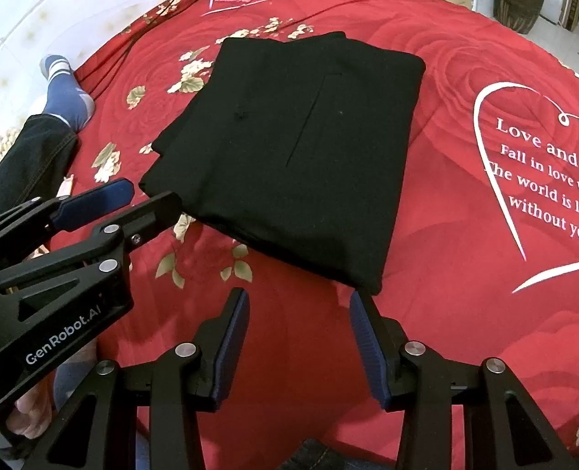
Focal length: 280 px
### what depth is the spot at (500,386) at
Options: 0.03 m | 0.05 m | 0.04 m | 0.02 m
0.05 m

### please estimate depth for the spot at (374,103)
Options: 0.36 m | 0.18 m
0.18 m

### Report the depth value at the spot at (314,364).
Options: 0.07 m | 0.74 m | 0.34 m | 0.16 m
0.16 m

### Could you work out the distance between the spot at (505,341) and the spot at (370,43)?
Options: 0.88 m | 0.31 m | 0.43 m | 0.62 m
0.31 m

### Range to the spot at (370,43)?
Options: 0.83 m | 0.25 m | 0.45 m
0.25 m

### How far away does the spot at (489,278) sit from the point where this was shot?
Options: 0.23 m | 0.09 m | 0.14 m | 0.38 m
0.14 m

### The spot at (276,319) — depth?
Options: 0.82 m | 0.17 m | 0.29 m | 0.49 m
0.17 m

